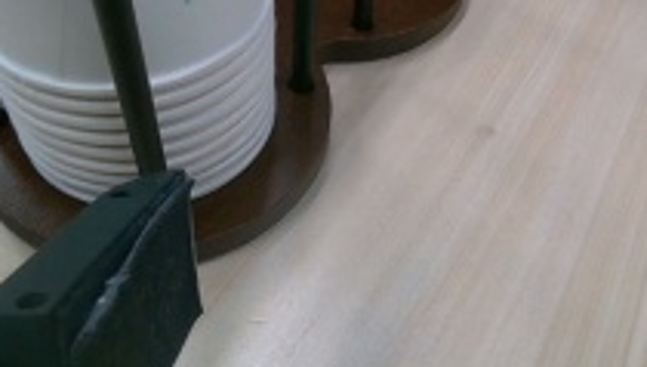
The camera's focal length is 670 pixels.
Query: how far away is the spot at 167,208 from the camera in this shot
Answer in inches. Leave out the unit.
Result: 3.7
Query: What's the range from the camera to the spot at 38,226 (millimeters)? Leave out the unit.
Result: 182
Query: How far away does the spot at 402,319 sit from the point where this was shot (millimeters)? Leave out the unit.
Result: 179
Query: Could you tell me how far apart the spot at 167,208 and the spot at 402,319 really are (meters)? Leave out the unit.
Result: 0.101
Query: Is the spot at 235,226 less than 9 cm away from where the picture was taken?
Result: no
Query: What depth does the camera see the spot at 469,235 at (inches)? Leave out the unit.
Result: 7.7
